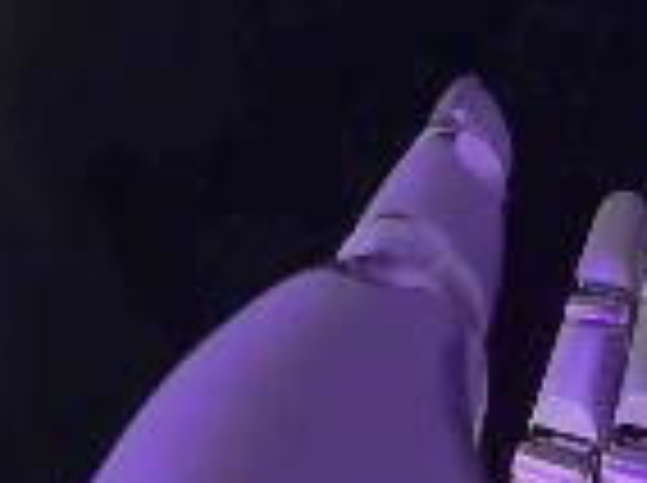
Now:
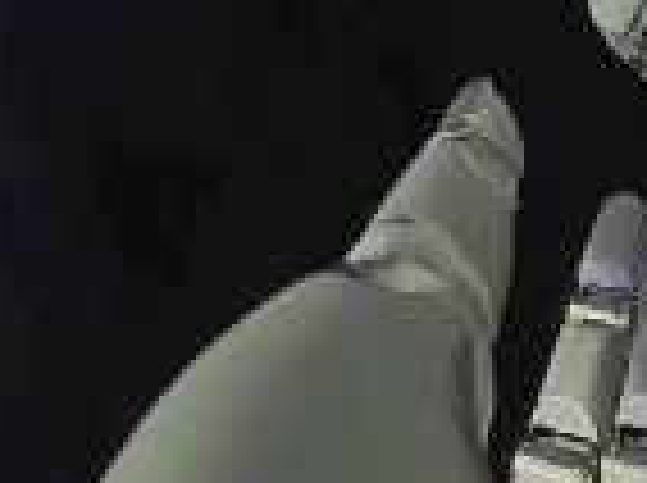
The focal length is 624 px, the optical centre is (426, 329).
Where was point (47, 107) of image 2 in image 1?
[81, 162]
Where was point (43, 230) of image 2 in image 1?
[77, 286]
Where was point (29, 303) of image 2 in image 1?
[64, 359]
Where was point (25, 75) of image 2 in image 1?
[58, 129]
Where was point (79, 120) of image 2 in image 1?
[113, 176]
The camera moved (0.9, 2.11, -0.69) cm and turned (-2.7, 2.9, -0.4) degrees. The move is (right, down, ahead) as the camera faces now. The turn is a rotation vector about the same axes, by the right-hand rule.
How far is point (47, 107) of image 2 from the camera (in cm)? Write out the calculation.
In image 1: (81, 162)
Lens distortion: too large to triangulate
Depth ~ 71.8 cm
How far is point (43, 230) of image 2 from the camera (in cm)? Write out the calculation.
In image 1: (77, 286)
Lens distortion: too large to triangulate
Depth ~ 69.6 cm
